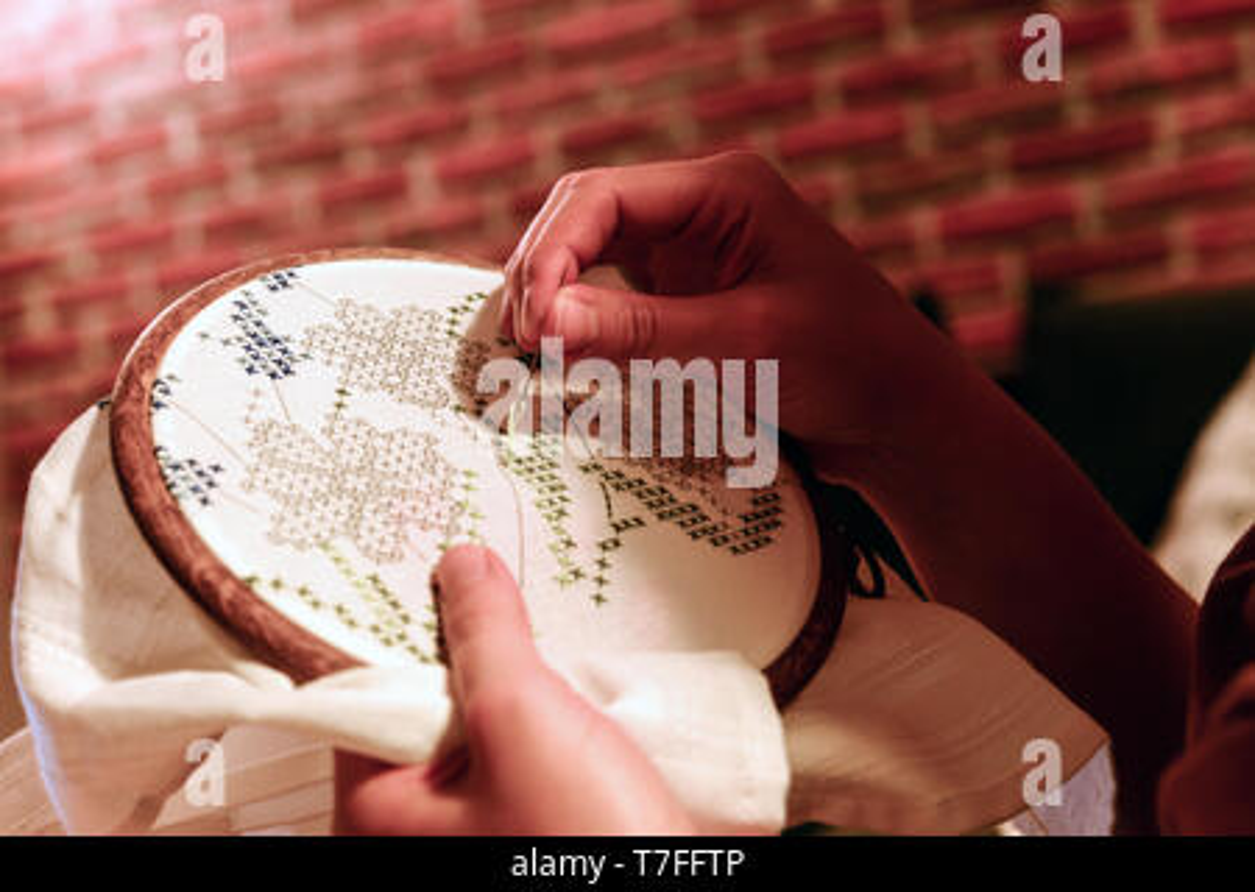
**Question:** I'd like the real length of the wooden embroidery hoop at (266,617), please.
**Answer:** That's around 24.0 centimeters.

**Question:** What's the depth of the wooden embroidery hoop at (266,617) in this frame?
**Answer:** Somewhere near 49.1 centimeters.

